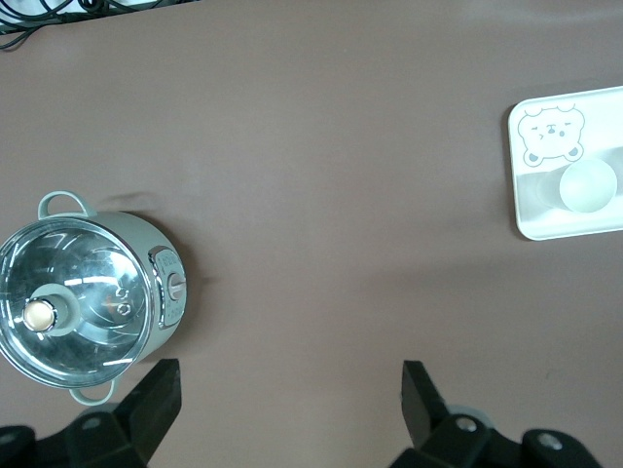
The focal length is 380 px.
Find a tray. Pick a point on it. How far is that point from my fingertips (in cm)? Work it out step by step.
Where the fingertips would meet: at (290, 381), depth ≈ 16.4 cm
Tray: at (546, 218), depth ≈ 60.2 cm
Ahead = object depth − fingertip depth = 60.2 − 16.4 = 43.8 cm
Right of the fingertips ≈ 38.3 cm
Down from the fingertips ≈ -9.3 cm
Total distance = √(ahead² + right² + down²) = √(43.8² + 38.3² + (-9.3)²) = 58.9 cm
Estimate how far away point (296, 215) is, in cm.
62.5
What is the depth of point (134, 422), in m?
0.116
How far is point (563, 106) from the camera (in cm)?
58.7
